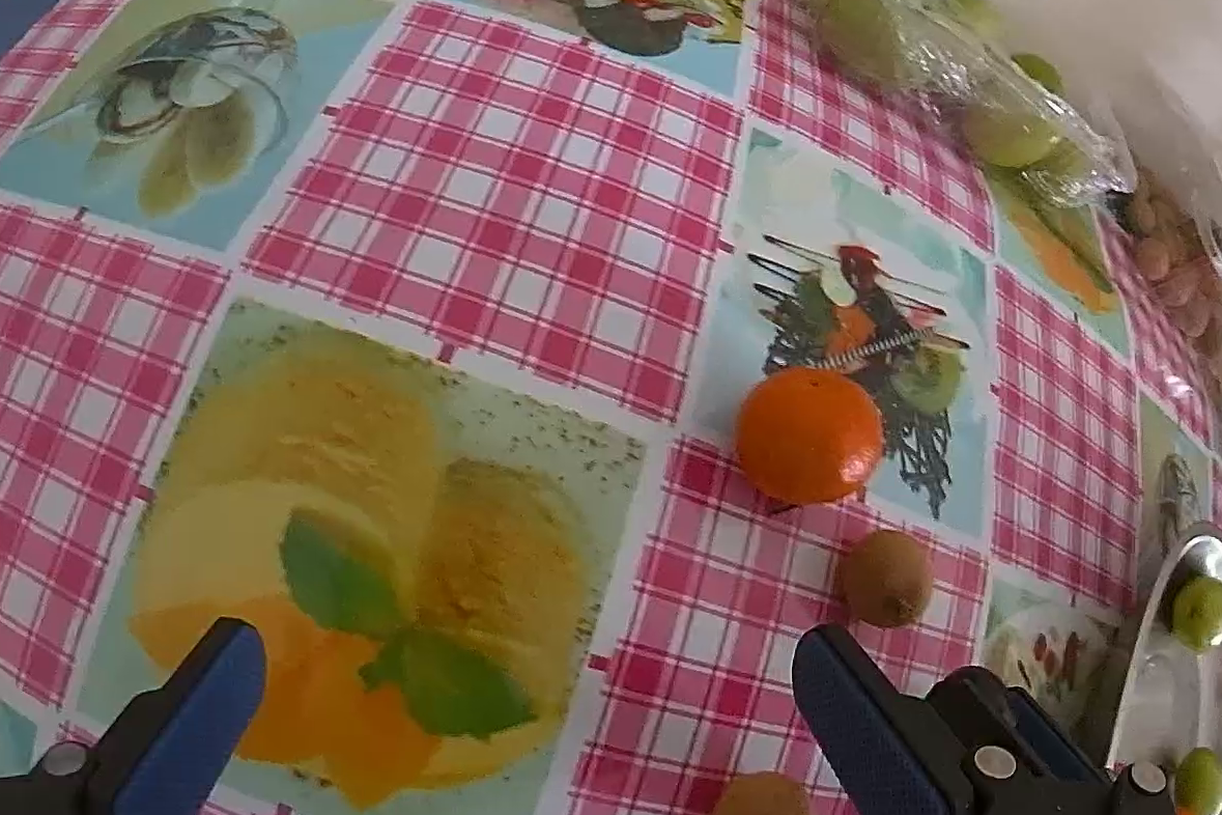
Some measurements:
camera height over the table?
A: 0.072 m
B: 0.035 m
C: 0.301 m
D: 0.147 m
D: 0.147 m
